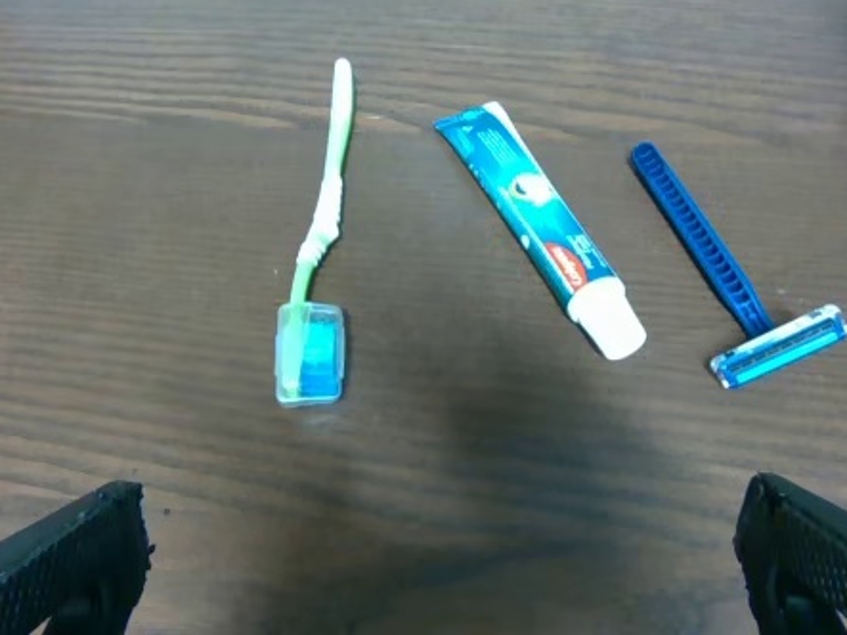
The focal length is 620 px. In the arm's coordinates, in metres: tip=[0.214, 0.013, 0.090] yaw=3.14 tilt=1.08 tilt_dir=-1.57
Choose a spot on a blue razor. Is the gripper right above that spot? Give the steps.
Blue razor: at (782, 345)
Spot straight below the gripper: (425, 616)
Offset right in the image ~ 0.123 m
Offset up in the image ~ 0.082 m
Image right, in the arm's axes = (cos(yaw), sin(yaw)) = (cos(3.14), sin(3.14)) = (-1.000, 0.002)
Image up, in the arm's axes = (-sin(yaw), cos(yaw)) = (-0.002, -1.000)
Move = offset right * image right + offset up * image up = 0.123 * (-1.000, 0.002) + 0.082 * (-0.002, -1.000) = (-0.123, -0.082) m
New position = tip + move = (0.214, 0.013) + (-0.123, -0.082) = (0.091, -0.069) m
Length of the move = sqrt((-0.123)**2 + (-0.082)**2) = 0.148 m
Lined up (within 0.02 m)? 0.148 >= 0.02, so no
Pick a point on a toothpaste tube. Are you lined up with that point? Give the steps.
Toothpaste tube: at (482, 136)
Spot straight below the gripper: (425, 616)
Offset right in the image ~ 0.023 m
Offset up in the image ~ 0.183 m
Image right, in the arm's axes = (cos(yaw), sin(yaw)) = (cos(3.14), sin(3.14)) = (-1.000, 0.002)
Image up, in the arm's axes = (-sin(yaw), cos(yaw)) = (-0.002, -1.000)
Move = offset right * image right + offset up * image up = 0.023 * (-1.000, 0.002) + 0.183 * (-0.002, -1.000) = (-0.023, -0.183) m
New position = tip + move = (0.214, 0.013) + (-0.023, -0.183) = (0.191, -0.170) m
Length of the move = sqrt((-0.023)**2 + (-0.183)**2) = 0.184 m
Lined up (within 0.02 m)? 0.184 >= 0.02, so no
